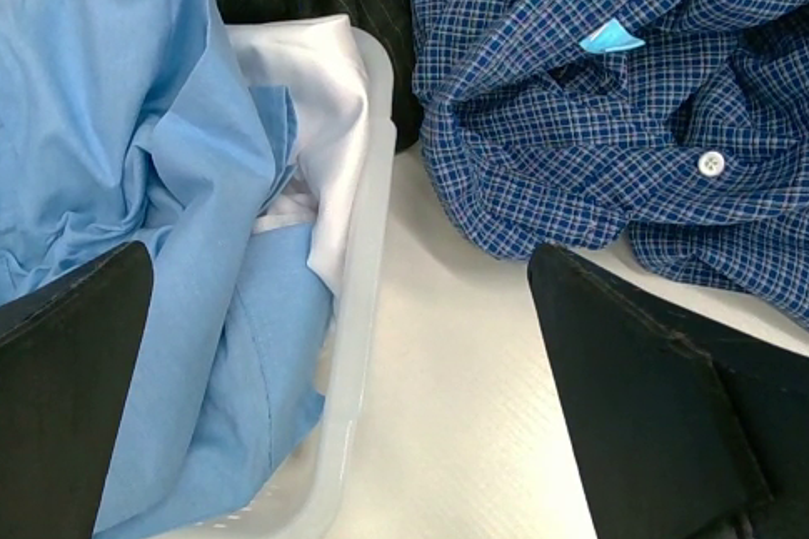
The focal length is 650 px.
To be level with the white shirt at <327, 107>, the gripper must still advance 149 millimeters.
